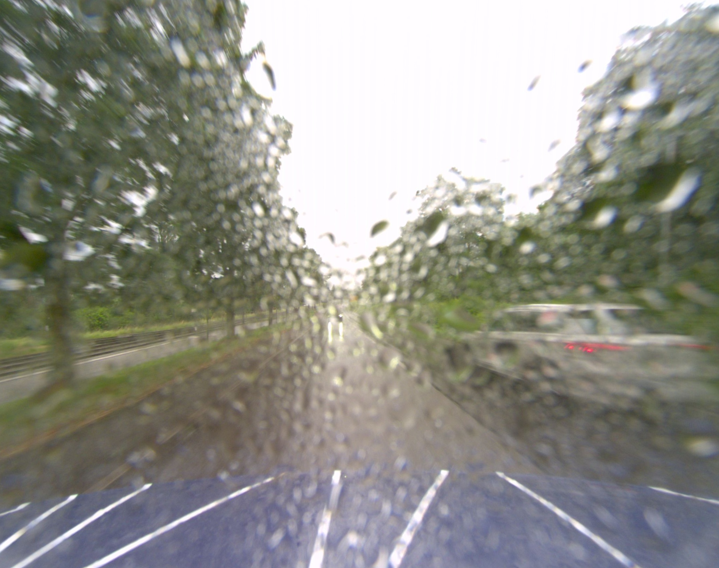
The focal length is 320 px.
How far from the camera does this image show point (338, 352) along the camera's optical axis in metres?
11.8

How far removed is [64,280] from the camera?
5.80m

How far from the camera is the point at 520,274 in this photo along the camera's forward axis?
23216mm

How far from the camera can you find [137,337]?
30300 mm

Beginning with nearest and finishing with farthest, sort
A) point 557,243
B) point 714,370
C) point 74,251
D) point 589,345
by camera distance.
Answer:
1. point 714,370
2. point 589,345
3. point 74,251
4. point 557,243

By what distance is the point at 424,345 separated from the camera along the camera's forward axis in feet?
74.7

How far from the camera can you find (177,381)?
660 centimetres

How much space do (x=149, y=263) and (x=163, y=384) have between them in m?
3.82

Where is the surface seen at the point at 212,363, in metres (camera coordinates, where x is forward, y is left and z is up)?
(8.62, 4.23, -2.29)

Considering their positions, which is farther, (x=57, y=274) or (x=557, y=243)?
(x=557, y=243)

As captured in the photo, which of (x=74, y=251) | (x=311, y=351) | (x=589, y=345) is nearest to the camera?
(x=589, y=345)

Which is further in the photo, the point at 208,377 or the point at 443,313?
the point at 443,313

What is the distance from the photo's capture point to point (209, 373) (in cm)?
769

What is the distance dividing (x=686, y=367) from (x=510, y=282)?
2282 cm

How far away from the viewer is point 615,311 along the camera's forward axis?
352 inches

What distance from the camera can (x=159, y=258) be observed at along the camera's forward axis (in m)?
10.0

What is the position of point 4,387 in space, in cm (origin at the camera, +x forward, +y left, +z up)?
(1159, 1450, -418)

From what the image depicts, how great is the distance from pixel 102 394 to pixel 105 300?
13.0 ft

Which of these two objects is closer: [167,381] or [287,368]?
[167,381]

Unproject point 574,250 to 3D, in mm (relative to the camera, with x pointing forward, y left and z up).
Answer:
(23188, -14680, 2160)

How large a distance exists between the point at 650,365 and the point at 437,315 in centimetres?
1779

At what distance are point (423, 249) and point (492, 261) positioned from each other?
14.6 m

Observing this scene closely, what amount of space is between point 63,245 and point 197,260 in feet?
25.7
